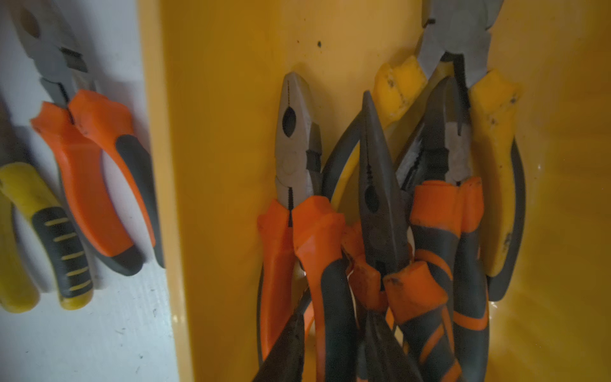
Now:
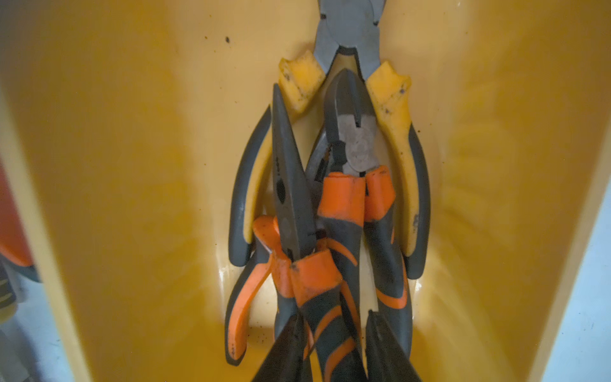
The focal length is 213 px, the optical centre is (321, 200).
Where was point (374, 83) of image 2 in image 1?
[480, 91]
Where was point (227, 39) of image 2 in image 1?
[319, 43]
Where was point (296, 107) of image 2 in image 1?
[394, 114]
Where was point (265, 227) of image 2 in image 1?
[345, 237]
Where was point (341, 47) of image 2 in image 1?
[447, 53]
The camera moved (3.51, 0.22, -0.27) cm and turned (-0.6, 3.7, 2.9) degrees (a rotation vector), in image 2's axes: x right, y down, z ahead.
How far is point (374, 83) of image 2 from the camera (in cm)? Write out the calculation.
Same point in image 1: (480, 91)
Lens distortion: small, but non-square pixels can throw off triangulation
Estimated depth ≈ 9.5 cm
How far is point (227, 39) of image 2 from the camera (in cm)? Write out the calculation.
Same point in image 1: (319, 43)
Lens distortion: small, but non-square pixels can throw off triangulation
Estimated depth ≈ 10.5 cm
